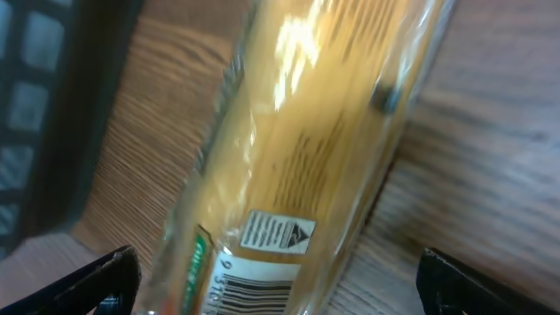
Taking depth into account, the spot at (238, 210) and the spot at (306, 140) are 1.1 inches apart.
Seen from the camera, the spot at (40, 70) lies at a depth of 6.1 inches.
Seen from the camera, the spot at (238, 210) lies at a depth of 3.2 inches.
In camera coordinates, the spot at (306, 140) has a depth of 3.2 inches.
The distance from the camera to the spot at (100, 35) comes out to 7.1 inches.
